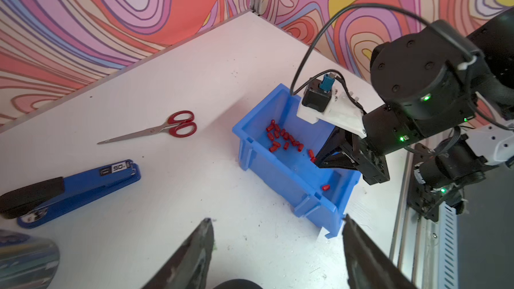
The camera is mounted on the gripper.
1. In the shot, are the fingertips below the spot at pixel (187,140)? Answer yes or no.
Yes.
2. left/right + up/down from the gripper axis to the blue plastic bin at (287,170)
It's 0.018 meters right and 0.117 meters down in the gripper's frame.
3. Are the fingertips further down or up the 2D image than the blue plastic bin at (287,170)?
The fingertips are further down in the 2D image.
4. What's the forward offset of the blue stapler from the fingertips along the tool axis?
0.145 meters in the pointing direction.
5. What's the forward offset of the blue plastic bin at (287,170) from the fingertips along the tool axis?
0.178 meters in the pointing direction.
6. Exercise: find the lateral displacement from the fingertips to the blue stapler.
For the blue stapler: 0.312 meters left.
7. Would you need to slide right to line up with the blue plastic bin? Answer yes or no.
yes
